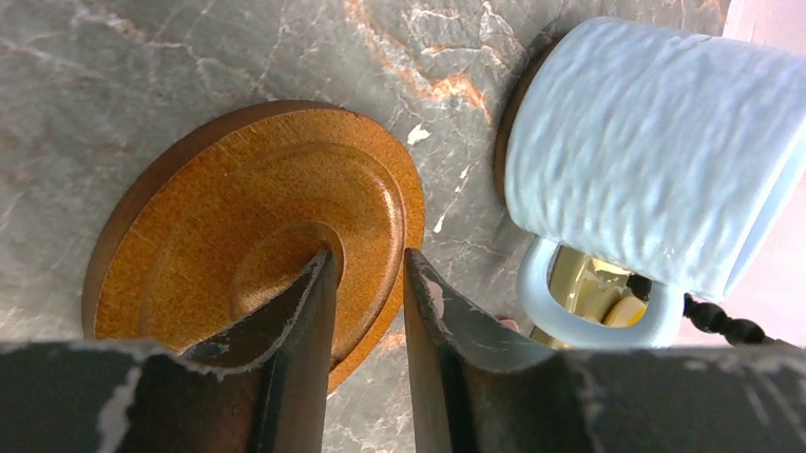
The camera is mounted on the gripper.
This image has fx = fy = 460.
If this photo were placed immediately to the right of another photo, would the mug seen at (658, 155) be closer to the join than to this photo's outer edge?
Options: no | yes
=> no
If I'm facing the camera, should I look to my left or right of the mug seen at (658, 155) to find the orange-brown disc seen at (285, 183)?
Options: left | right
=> right
